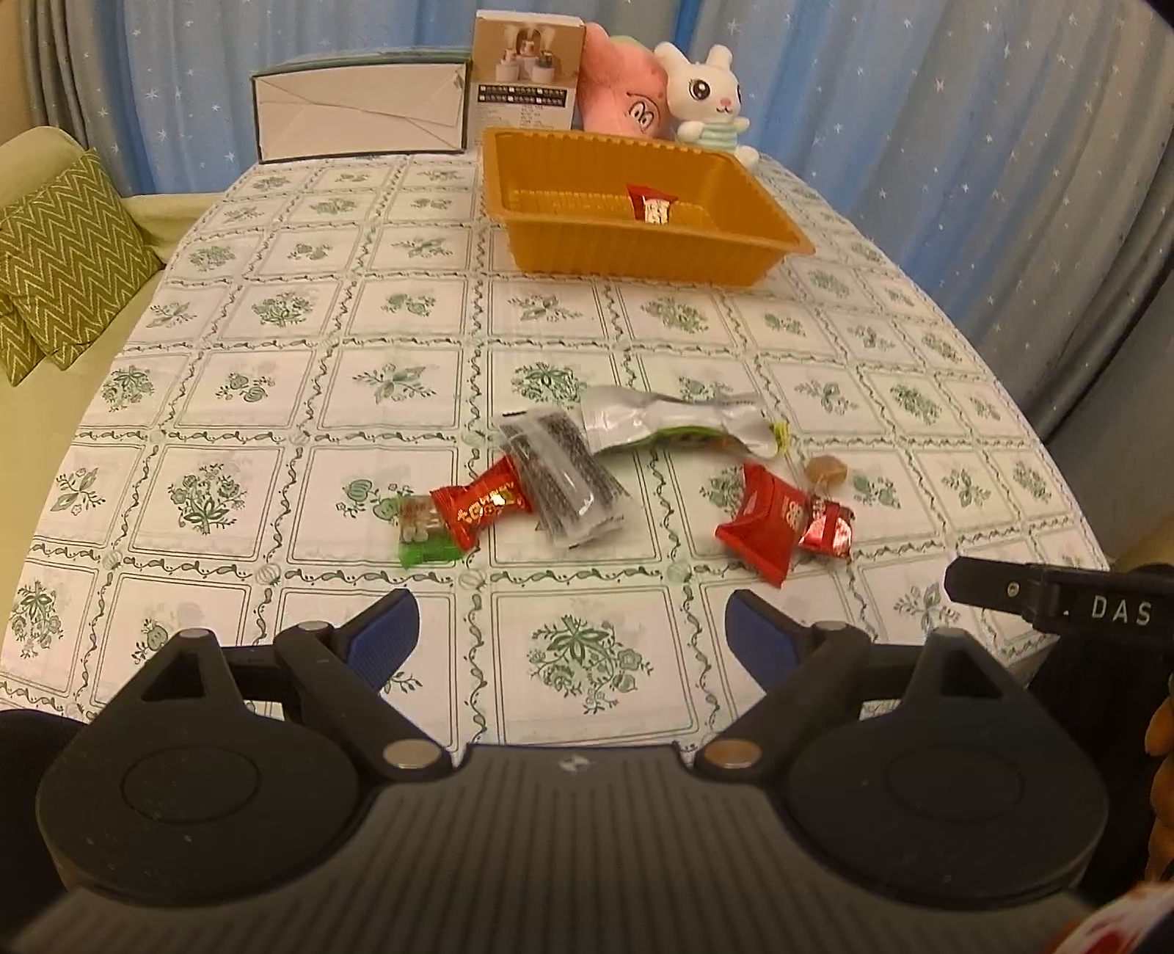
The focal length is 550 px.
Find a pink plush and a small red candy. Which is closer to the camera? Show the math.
Pink plush: pixel (621, 78), depth ≈ 57.7 cm
Small red candy: pixel (470, 508), depth ≈ 26.0 cm
Depths: 26.0 < 57.7
Closer to the camera: small red candy
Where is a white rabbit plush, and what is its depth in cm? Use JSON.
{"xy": [703, 91], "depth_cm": 56.1}
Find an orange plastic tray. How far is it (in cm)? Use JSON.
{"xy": [556, 190], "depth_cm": 52.3}
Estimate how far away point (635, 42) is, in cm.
58.1
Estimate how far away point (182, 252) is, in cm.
40.0
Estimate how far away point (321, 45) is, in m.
0.713
